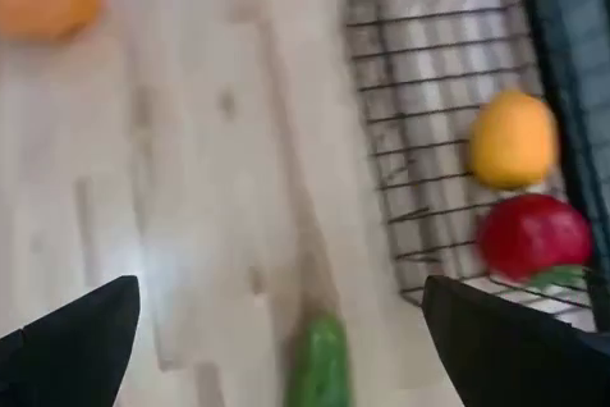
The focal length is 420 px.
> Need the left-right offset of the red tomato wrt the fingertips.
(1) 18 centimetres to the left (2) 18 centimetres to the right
(2)
